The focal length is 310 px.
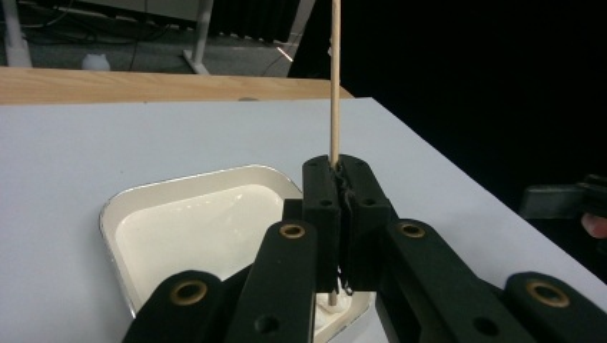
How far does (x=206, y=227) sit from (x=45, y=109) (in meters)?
0.179

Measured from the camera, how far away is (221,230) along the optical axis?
9.27 inches

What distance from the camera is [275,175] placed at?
0.934 ft

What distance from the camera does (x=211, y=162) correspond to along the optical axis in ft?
0.950

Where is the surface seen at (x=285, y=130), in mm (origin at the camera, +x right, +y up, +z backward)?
(-22, 50, -380)

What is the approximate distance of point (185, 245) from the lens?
21.6 centimetres

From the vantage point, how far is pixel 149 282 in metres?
0.188

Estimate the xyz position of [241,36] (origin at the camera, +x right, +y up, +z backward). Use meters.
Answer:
(-0.447, 0.973, -2.221)

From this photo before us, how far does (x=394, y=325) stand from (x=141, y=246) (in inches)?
7.25

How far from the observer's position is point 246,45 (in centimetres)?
219.3

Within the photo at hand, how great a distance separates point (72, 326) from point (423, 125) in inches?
34.84

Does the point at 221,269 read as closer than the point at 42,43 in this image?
Yes

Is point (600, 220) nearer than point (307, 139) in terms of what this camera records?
Yes

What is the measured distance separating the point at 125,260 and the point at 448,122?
2.731 ft

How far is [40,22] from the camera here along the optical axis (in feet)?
4.708

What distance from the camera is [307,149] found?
0.367m

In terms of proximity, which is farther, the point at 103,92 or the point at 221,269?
the point at 103,92
